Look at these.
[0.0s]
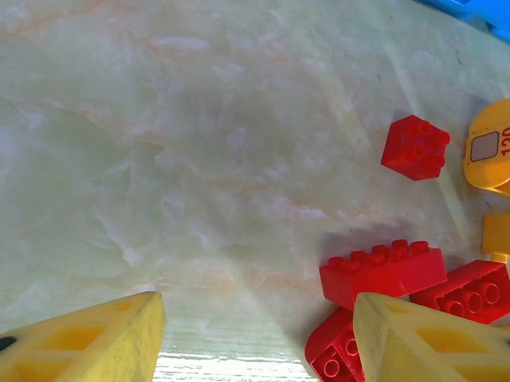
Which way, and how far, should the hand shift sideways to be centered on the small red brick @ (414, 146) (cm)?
right: 9.4 centimeters
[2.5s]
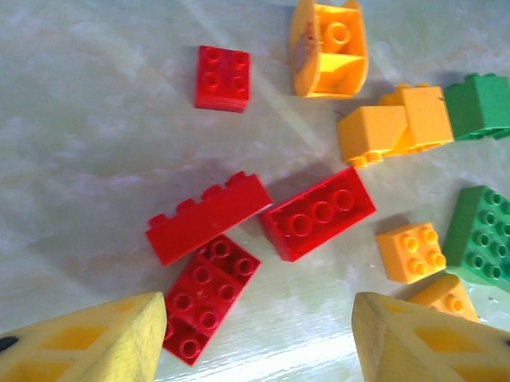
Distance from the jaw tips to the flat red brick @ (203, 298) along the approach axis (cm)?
4.5 centimeters
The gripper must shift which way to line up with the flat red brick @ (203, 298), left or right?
left
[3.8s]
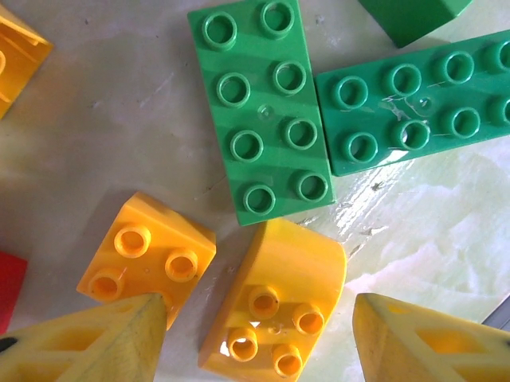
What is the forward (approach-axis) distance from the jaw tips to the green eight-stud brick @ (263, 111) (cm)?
2.2 centimeters
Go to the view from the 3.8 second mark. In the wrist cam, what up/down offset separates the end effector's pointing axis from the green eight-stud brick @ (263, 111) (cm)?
up: 4.8 centimeters
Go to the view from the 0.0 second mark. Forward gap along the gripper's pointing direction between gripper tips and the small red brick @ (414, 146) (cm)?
11.3 centimeters
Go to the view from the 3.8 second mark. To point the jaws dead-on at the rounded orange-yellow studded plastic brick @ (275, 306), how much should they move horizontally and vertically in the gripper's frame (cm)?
right: 0.5 centimeters, down: 0.8 centimeters
